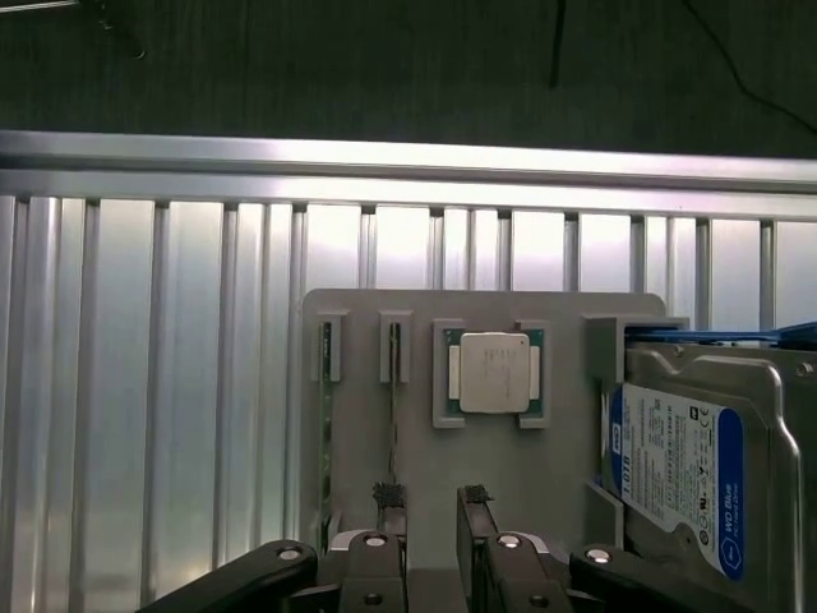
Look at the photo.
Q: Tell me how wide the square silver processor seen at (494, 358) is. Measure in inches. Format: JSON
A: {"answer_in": 1.5}
